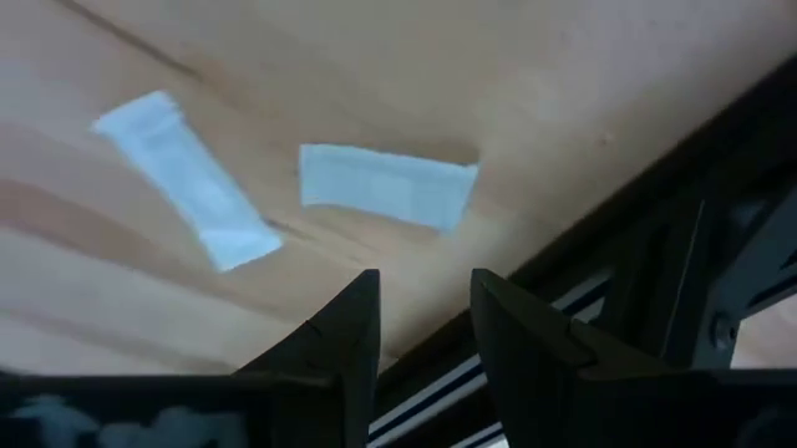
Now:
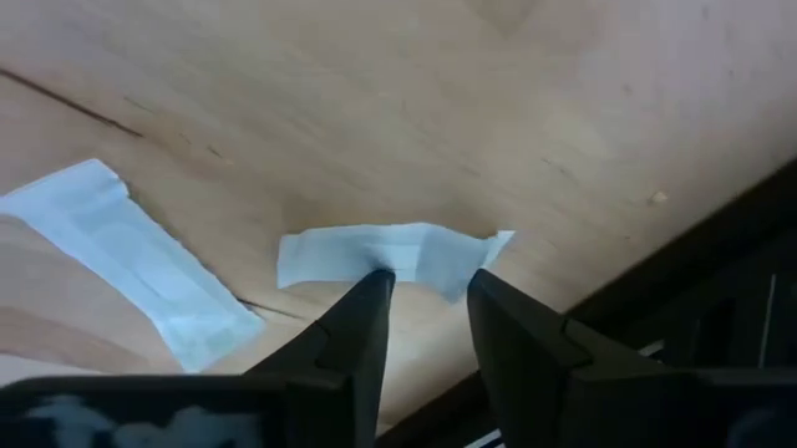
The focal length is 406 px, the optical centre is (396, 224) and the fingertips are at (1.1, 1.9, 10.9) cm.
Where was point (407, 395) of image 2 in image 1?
[407, 329]
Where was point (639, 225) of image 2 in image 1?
[594, 163]
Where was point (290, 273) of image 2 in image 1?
[310, 191]
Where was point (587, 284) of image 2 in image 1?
[556, 222]
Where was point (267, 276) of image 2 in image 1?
[292, 194]
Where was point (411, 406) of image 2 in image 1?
[412, 339]
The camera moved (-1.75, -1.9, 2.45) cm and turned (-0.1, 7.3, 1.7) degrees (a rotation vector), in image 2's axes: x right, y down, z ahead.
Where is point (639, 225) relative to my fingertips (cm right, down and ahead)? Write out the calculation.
Match in image 1: (594, 163)
Lens distortion: small
With the camera's turn undone = (594, 163) rotated by (0.1, -7.3, -1.7) degrees = (532, 161)
Shift in x = 532 - 639 = -107 px
Pixels from centre = 532 - 396 = 136 px
Depth = (focal length * move right - pixels from centre * move ahead) / shift = (406 * (-1.75) - 136 * 2.45) / (-107) = (-710.5 - 333.2) / (-107) = -1043.7 / (-107) = 9.8 cm
Right of the camera = (x - centre x) * depth / focal length = (639 - 396) * 9.8 / 406 = 5.9 cm
Down from the camera = (y - centre y) * depth / focal length = (225 - 224) * 9.8 / 406 = 0.0 cm
Offset = (right, down, depth) - fingertips = (5.9, 0.0, 9.8) - (1.1, 1.9, 10.9) = (4.8, -1.9, -1.1) cm
Between the fingers? no
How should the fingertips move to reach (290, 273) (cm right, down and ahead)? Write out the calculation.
Match in image 1: (310, 191)
Lens distortion: small
With the camera's turn undone = (310, 191) rotated by (0.1, -7.3, -1.7) degrees = (253, 193)
Shift in y = 193 - 273 = -80 px
Pixels from centre = 193 - 224 = -31 px
Depth = (focal length * move down - pixels from centre * move ahead) / shift = (406 * (-1.9) - (-31) * 2.45) / (-80) = (-771.4 - (-75.95)) / (-80) = -695.45 / (-80) = 8.7 cm
Right of the camera = (x - centre x) * depth / focal length = (290 - 396) * 8.7 / 406 = -2.3 cm
Down from the camera = (y - centre y) * depth / focal length = (273 - 224) * 8.7 / 406 = 1.0 cm
Offset = (right, down, depth) - fingertips = (-2.3, 1.0, 8.7) - (1.1, 1.9, 10.9) = (-3.4, -0.9, -2.2) cm
Between the fingers? maybe
